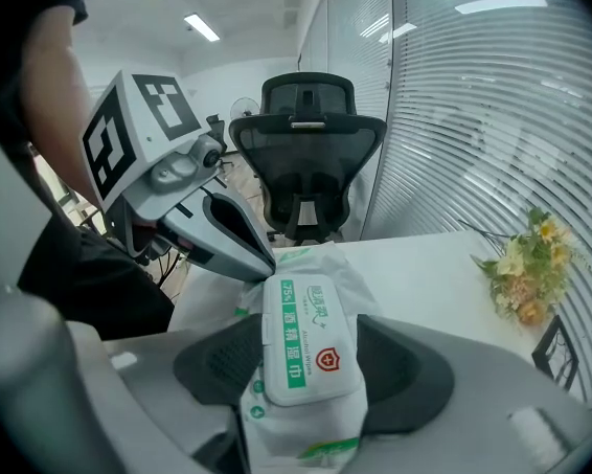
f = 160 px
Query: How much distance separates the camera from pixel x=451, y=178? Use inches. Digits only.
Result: 13.8
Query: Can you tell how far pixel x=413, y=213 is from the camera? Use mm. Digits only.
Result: 560
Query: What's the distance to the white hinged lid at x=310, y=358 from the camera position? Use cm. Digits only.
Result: 9.4
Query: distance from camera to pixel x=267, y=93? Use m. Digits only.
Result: 0.410
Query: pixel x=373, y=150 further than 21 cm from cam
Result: yes
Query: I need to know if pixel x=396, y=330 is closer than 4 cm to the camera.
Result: no
